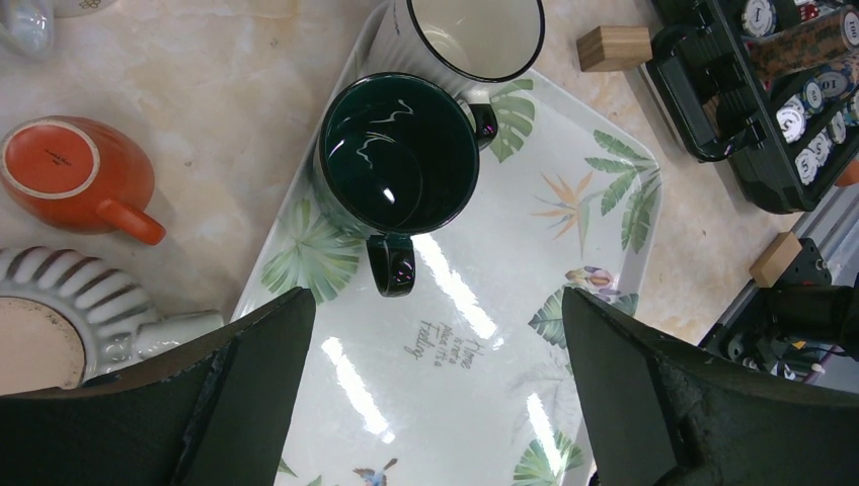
> Say whether the arm needs to shift left or right to align with the orange mug @ (76, 169).
left
> Is the dark green mug @ (398, 154) leftward or rightward of the gripper?
left
> Do you know how far the fingertips are from the tray @ (437, 404)? Use inches. Roughly is fine.
8
